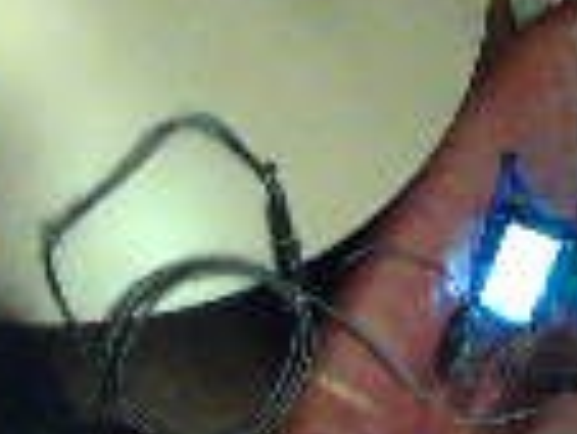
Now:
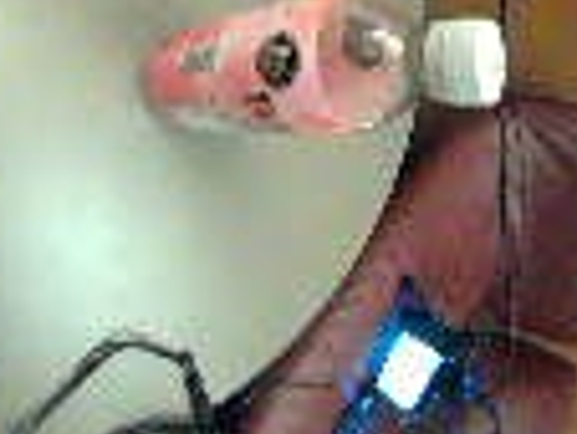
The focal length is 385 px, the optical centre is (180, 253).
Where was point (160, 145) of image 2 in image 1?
out of view
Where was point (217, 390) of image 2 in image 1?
[304, 228]
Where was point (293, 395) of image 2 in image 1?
[393, 268]
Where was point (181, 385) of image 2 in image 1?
[261, 210]
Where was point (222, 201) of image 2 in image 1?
out of view
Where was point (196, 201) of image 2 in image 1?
out of view
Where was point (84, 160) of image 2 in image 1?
out of view
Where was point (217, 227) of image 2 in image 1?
[298, 18]
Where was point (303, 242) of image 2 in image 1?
[392, 70]
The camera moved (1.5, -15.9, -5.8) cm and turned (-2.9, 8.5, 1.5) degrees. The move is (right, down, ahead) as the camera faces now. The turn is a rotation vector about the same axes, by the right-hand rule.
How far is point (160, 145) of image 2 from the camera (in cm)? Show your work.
In image 1: out of view, so can't triangulate
Depth ≈ 26.0 cm
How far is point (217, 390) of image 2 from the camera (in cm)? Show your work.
In image 1: (304, 228)
Lens distortion: small
Corrected for the turn = (304, 228) rotated by (2.9, -8.5, -1.5) degrees = (243, 207)
Parallax in y = 207 − 390 = -183 px
Pixels from centre = 207 − 253 = -46 px
Depth = (focal length × move down − pixels from centre × move ahead) / parallax = (385 × (-15.9) − (-46) × (-5.8)) / (-183) = (-6121.5 − 266.8) / (-183) = -6388.3 / (-183) = 34.9 cm
